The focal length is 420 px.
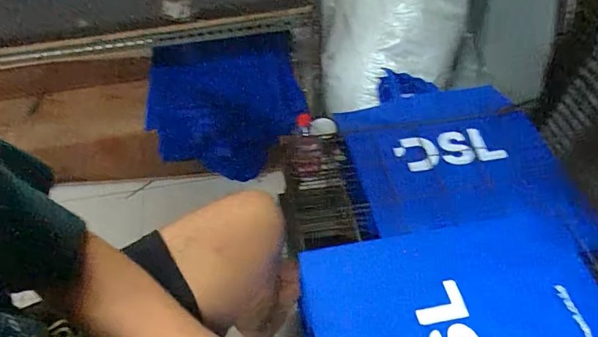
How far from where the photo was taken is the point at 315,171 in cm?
106.7

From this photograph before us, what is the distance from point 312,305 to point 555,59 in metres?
0.743

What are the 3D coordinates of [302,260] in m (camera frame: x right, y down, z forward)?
(0.006, 0.168, 0.759)

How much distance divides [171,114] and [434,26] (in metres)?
0.824

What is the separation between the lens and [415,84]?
46.03 inches

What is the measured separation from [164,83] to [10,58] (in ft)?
1.430

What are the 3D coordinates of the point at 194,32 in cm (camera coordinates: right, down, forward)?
(-28.8, -37.5, 114.5)

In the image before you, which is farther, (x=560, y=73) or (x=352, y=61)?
(x=352, y=61)

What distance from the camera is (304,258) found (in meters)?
0.759

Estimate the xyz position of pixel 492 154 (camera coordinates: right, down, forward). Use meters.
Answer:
(0.439, -0.031, 0.944)

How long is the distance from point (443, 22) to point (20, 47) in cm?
120.4

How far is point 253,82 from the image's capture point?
3.882 ft

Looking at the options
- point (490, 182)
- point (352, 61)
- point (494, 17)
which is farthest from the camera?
point (352, 61)

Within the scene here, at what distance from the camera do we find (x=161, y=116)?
4.266 ft

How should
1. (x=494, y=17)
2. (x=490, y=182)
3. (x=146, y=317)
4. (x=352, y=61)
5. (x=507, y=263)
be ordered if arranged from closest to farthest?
(x=146, y=317)
(x=507, y=263)
(x=490, y=182)
(x=494, y=17)
(x=352, y=61)

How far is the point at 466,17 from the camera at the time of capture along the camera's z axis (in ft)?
3.982

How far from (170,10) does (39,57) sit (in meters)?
0.412

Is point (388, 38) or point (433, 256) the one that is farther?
point (388, 38)

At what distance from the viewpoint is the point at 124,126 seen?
4.465 ft

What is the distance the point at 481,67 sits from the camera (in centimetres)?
135.2

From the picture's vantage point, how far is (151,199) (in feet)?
4.525

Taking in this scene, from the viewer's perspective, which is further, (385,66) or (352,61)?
(352,61)

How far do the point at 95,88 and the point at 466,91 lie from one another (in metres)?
1.190
